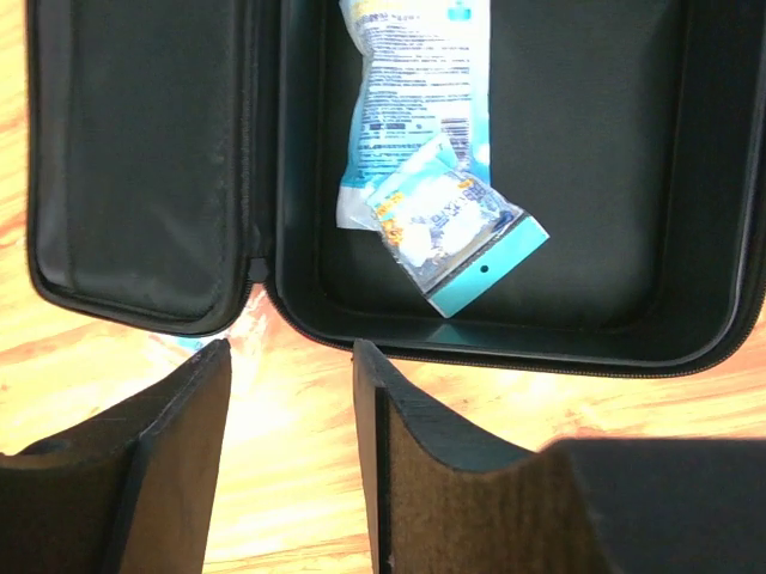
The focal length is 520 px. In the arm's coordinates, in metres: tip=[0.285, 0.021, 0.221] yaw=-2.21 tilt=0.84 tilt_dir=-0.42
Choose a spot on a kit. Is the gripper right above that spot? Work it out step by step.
Kit: at (194, 101)
Going straight down, the gripper lands at: (372, 299)
Offset right in the picture ~ -0.089 m
Offset up in the picture ~ 0.113 m
Picture right, in the arm's axes = (cos(yaw), sin(yaw)) = (cos(-2.21), sin(-2.21)) = (-0.597, -0.803)
Picture up, in the arm's axes = (-sin(yaw), cos(yaw)) = (0.803, -0.597)
Move = offset right * picture right + offset up * picture up = -0.089 * (-0.597, -0.803) + 0.113 * (0.803, -0.597) = (0.144, 0.004) m
Target = tip + move = (0.285, 0.021) + (0.144, 0.004) = (0.429, 0.025) m
Length of the move = sqrt(0.144**2 + 0.004**2) = 0.144 m
Lined up (within 0.02 m)? 0.144 >= 0.02, so no
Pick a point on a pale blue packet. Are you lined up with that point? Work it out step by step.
Pale blue packet: at (419, 38)
Going straight down, the gripper lands at: (372, 299)
Offset right in the picture ~ 0.029 m
Offset up in the picture ~ 0.155 m
Picture right, in the arm's axes = (cos(yaw), sin(yaw)) = (cos(-2.21), sin(-2.21)) = (-0.597, -0.803)
Picture up, in the arm's axes = (-sin(yaw), cos(yaw)) = (0.803, -0.597)
Move = offset right * picture right + offset up * picture up = 0.029 * (-0.597, -0.803) + 0.155 * (0.803, -0.597) = (0.107, -0.116) m
Target = tip + move = (0.285, 0.021) + (0.107, -0.116) = (0.392, -0.095) m
Length of the move = sqrt(0.107**2 + (-0.116)**2) = 0.158 m
Lined up (within 0.02 m)? 0.158 >= 0.02, so no
